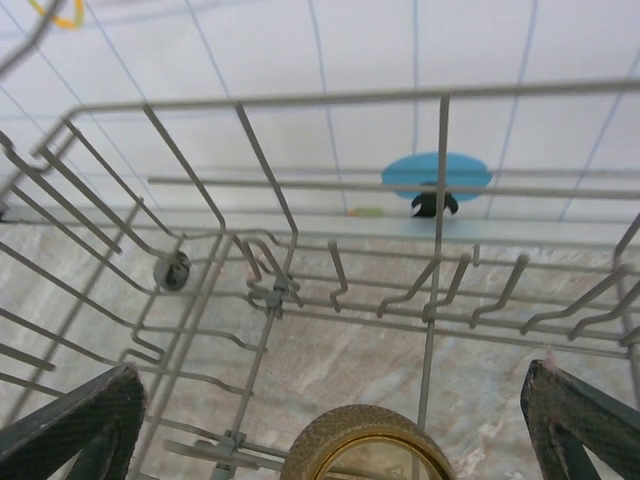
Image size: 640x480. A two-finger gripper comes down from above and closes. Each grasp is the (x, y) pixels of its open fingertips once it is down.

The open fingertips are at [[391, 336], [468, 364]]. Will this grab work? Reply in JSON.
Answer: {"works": true}

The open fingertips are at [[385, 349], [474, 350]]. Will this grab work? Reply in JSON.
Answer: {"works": true}

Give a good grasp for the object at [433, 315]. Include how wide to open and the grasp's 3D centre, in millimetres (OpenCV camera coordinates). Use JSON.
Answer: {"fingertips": [[407, 349], [450, 357]], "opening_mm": 26, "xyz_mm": [66, 71, 246]}

